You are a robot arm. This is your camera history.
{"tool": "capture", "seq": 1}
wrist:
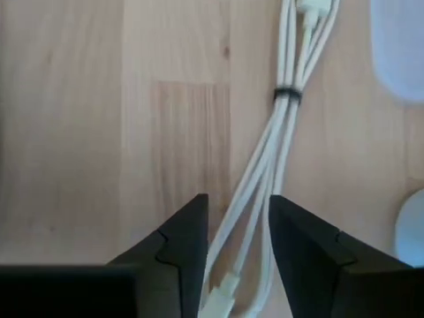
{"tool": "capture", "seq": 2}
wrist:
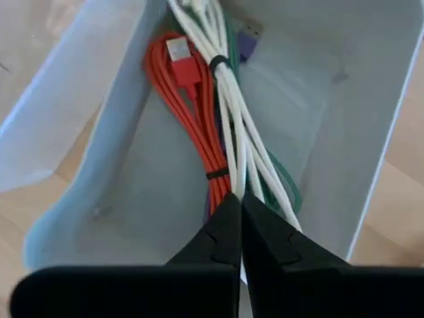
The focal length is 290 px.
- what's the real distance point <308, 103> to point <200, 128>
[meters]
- 0.088 metres.
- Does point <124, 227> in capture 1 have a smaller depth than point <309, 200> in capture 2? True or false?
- True.
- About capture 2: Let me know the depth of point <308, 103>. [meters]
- 0.205 metres.
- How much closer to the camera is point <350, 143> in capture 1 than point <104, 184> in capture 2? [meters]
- 0.058 metres.
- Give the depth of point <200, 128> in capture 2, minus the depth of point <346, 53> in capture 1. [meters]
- 0.029 metres.
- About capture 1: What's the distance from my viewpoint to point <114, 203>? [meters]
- 0.116 metres.
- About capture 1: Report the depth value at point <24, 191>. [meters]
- 0.111 metres.
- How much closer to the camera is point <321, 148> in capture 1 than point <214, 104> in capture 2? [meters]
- 0.035 metres.
